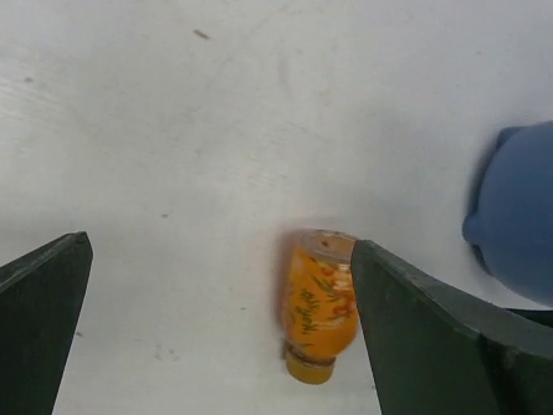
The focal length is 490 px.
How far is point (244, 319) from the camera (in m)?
0.393
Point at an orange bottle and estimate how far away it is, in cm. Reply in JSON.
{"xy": [321, 317], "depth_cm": 35.9}
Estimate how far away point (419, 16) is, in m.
0.469
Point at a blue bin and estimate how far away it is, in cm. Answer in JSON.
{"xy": [551, 224], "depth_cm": 44.9}
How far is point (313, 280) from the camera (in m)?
0.356
